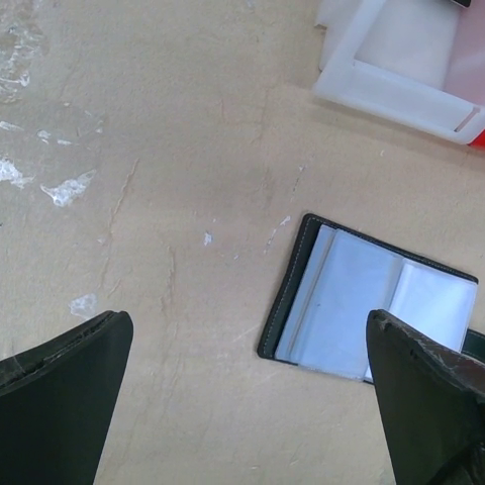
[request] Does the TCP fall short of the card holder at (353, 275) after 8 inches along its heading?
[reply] No.
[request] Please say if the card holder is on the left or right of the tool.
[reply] Right.
